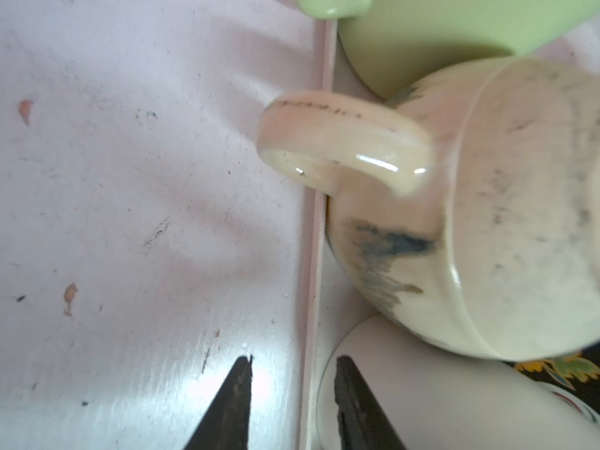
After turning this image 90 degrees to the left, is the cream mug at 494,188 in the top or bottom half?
top
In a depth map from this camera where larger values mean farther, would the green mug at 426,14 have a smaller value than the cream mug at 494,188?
no
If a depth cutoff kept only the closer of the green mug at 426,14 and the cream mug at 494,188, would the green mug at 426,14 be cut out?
yes
